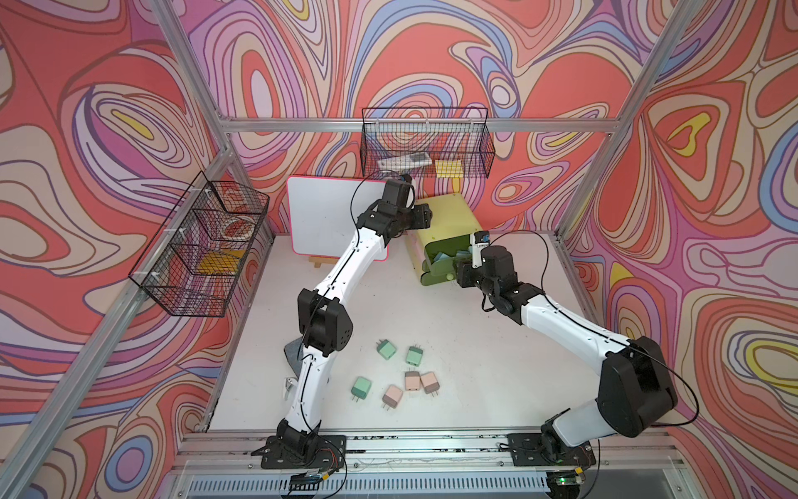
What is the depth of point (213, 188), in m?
0.838
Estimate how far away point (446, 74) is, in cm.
83.1
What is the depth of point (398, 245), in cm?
117.6
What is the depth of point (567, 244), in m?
1.233
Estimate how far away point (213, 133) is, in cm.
89.9
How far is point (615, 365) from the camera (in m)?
0.438
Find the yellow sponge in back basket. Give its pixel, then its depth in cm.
(455, 167), 92.7 cm
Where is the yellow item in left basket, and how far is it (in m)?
(212, 262), 0.727 m
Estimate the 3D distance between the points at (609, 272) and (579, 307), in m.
0.146
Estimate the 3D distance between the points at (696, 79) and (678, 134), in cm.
11.6
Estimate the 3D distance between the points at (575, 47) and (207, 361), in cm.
131.1
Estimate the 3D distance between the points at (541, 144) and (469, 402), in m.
0.825
